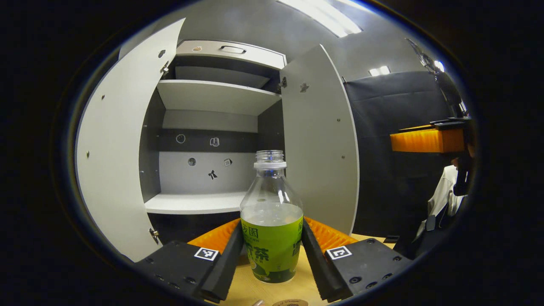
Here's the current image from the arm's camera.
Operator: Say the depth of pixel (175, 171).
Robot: 50.4 cm.
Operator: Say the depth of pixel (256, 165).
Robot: 11.6 cm.
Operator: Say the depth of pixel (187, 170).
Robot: 53.2 cm.
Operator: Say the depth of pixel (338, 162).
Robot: 29.4 cm.
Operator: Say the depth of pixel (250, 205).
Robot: 10.9 cm.
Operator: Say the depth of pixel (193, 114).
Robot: 56.6 cm.
